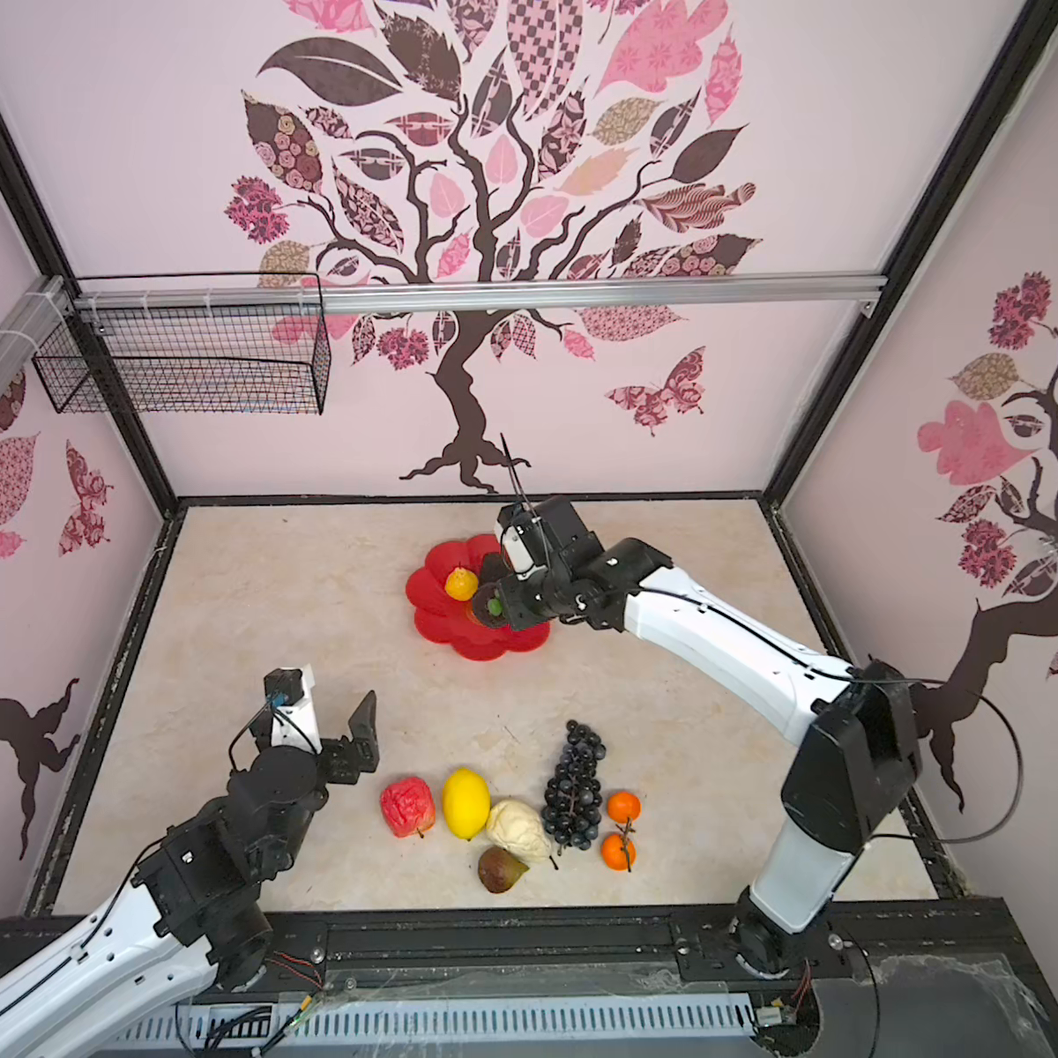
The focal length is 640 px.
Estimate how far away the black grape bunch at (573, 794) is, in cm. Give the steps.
Edge pixels: (570, 845), (576, 744)
Real span ≈ 12.6 cm
Span in the image = √((576 - 570)² + (845 - 744)²) = 101 px
Distance from the camera = focal length × real span / span in the image = 640 × 12.6 / 101 = 79.8 cm
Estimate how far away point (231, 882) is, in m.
0.541
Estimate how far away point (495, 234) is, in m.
0.903
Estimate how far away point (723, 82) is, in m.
0.764
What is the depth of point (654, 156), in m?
0.828
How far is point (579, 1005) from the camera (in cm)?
72.0
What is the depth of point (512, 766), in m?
0.904
